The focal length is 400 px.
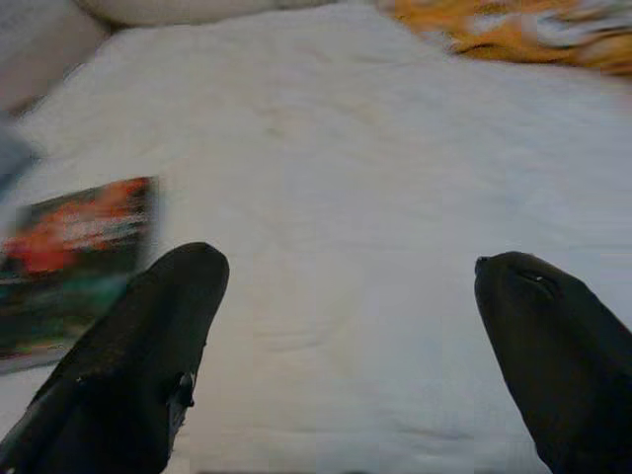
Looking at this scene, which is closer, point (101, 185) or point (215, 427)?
point (215, 427)

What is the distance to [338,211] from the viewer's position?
1.389 feet

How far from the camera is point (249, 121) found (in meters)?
0.598

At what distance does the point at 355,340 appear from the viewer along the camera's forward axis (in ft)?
1.034

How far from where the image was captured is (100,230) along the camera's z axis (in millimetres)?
398

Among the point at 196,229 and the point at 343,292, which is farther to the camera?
the point at 196,229

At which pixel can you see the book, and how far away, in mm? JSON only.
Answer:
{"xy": [70, 247], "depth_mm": 383}

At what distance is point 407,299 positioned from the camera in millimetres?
336

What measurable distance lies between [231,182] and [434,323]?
0.282 metres

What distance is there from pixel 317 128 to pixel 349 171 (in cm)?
11.8

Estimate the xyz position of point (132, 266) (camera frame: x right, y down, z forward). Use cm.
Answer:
(-16.4, 2.3, 35.7)

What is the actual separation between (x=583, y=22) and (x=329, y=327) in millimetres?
630

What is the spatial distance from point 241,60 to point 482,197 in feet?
2.015

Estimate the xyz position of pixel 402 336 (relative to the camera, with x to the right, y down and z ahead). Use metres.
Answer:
(0.064, 0.074, 0.315)

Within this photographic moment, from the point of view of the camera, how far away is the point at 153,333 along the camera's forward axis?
6.5 cm

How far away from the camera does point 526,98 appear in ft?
1.890

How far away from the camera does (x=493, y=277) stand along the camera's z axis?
9.4cm

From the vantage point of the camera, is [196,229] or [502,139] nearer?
[196,229]
